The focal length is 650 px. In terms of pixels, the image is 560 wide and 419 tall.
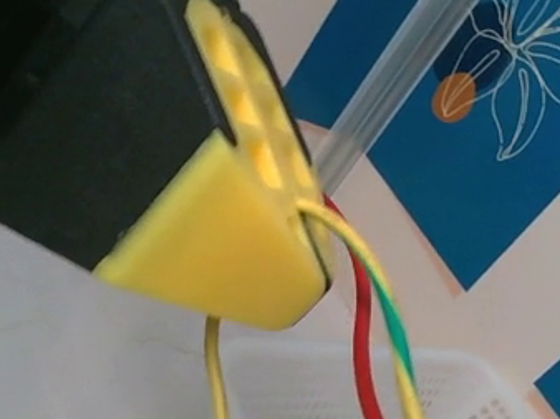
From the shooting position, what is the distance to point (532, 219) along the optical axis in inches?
25.65

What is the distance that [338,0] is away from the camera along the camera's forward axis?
2.427 ft

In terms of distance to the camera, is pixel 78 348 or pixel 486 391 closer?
pixel 78 348

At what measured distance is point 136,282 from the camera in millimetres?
117

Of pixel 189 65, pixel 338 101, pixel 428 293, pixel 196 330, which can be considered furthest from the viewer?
pixel 338 101

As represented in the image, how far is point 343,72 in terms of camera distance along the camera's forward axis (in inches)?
31.77

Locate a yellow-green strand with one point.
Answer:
(400, 353)

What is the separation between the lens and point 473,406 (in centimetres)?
63.2

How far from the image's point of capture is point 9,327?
1.653ft

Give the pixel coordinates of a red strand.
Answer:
[363, 361]

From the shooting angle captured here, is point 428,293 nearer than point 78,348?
No

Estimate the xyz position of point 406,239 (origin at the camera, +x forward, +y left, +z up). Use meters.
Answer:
(0.778, -0.153, -0.037)

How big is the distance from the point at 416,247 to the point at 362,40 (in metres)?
0.253

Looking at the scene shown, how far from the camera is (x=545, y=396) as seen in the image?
0.600m

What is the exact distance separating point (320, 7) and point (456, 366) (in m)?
0.411

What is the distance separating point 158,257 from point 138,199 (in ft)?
0.035

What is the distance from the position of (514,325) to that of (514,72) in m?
0.273

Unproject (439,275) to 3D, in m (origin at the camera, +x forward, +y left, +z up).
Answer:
(0.729, -0.182, -0.076)

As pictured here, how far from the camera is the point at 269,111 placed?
5.54 inches
